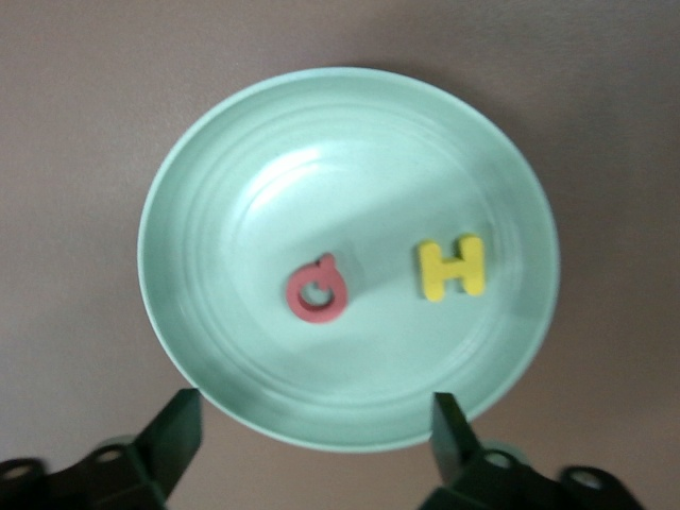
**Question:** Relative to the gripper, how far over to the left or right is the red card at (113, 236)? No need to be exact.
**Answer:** This photo doesn't show any red card.

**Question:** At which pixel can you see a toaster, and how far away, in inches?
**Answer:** I'd need a view that shows the toaster, and this one doesn't.

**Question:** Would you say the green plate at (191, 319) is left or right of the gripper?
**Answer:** Left

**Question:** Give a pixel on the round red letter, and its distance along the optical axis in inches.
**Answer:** (316, 290), 9 inches

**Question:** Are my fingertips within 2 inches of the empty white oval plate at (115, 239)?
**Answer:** I don't see any empty white oval plate in this image.

